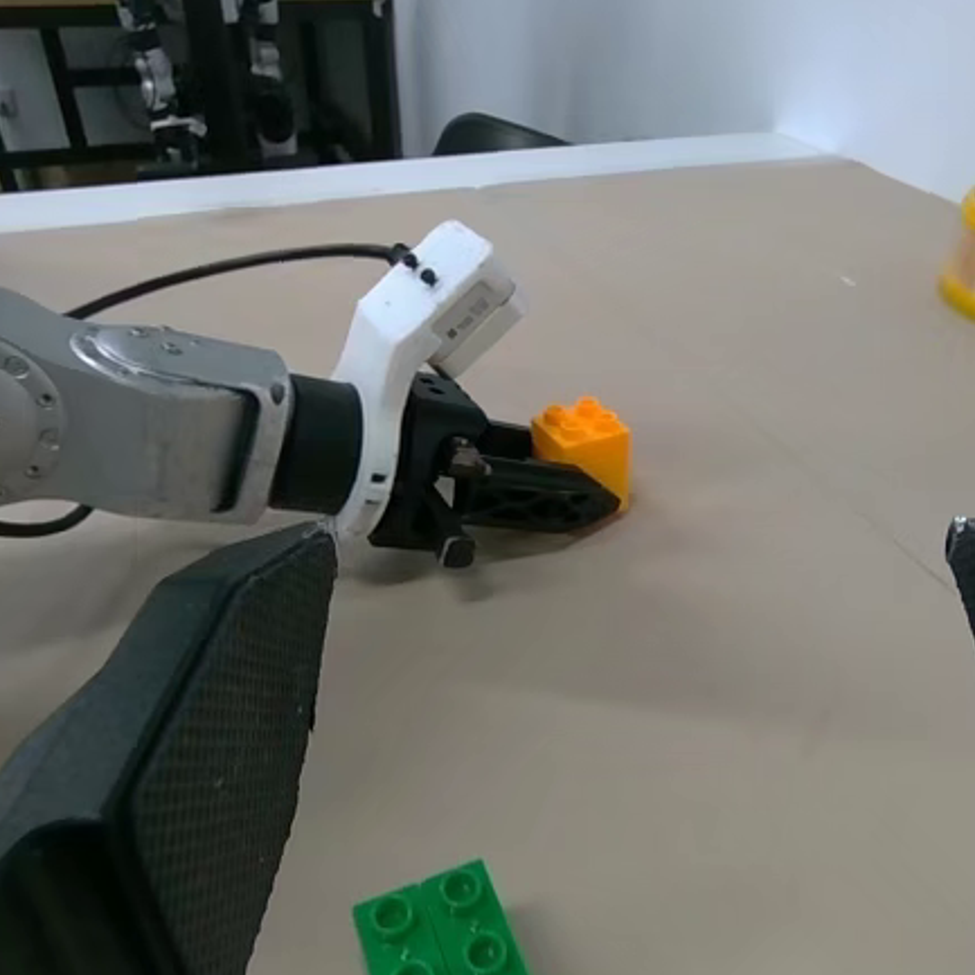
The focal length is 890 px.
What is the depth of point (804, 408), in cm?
44.8
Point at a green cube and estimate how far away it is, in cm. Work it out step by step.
Location: (426, 944)
Edge pixels: (366, 962), (510, 927)
Span in pixels = √((510 - 366)² + (962 - 927)²) = 148 px
Real span ≈ 3.2 cm
Distance = focal length · real span / span in pixels = 890 · 3.2 / 148 = 19.2 cm
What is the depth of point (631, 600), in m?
0.318
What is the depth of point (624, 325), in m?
0.522
